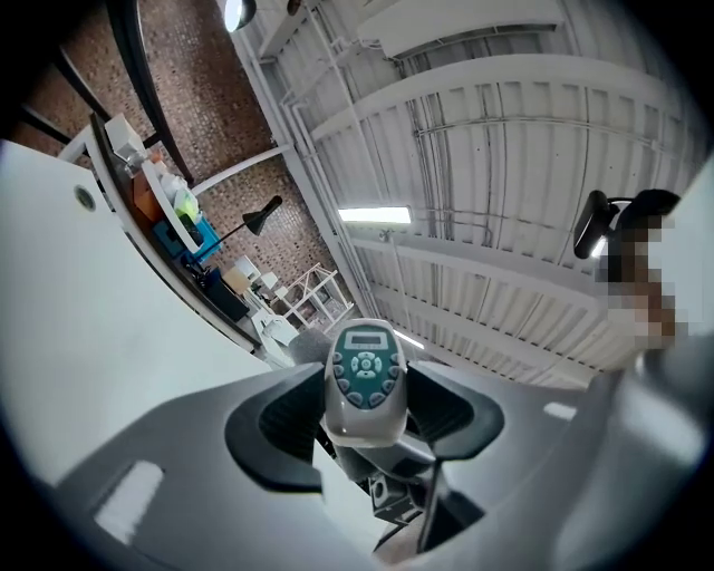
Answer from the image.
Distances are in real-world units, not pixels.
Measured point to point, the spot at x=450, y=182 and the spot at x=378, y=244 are 4.7 ft apart.
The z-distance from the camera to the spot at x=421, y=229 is 7.9 ft.
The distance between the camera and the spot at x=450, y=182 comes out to 5.5 ft.
